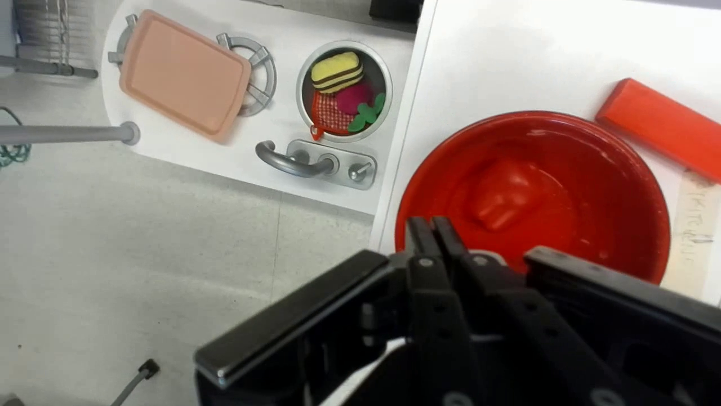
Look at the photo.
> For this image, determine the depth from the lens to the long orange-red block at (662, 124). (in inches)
10.4 in
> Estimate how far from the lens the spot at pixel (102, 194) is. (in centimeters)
136.7 cm
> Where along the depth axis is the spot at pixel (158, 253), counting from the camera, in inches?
54.3 in
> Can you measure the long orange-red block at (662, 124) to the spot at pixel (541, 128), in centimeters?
9.9 cm
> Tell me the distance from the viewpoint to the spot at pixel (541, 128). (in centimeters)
23.1 cm
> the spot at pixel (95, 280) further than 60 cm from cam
yes
